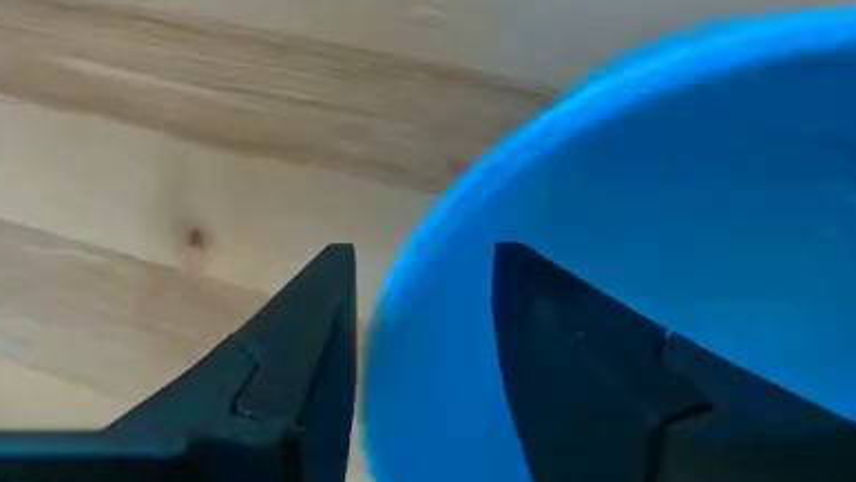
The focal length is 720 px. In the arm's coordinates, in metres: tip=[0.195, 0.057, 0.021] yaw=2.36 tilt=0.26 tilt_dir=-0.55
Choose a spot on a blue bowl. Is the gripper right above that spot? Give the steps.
Blue bowl: at (797, 177)
Where the gripper would land: (448, 264)
Gap right in the picture ≈ 0.052 m
Gap up in the picture ≈ 0.013 m
Picture right, in the arm's axes = (cos(yaw), sin(yaw)) = (cos(2.36), sin(2.36)) = (-0.710, 0.704)
Picture up, in the arm's axes = (-sin(yaw), cos(yaw)) = (-0.704, -0.710)
Move = gap right × picture right + gap up × picture up = 0.052 × (-0.710, 0.704) + 0.013 × (-0.704, -0.710) = (-0.046, 0.027) m
Goal = tip + move = (0.195, 0.057) + (-0.046, 0.027) = (0.149, 0.084) m
Length of the move = √((-0.046)² + 0.027²) = 0.053 m
Lined up (within 0.02 m)? 0.053 ≥ 0.02, so no
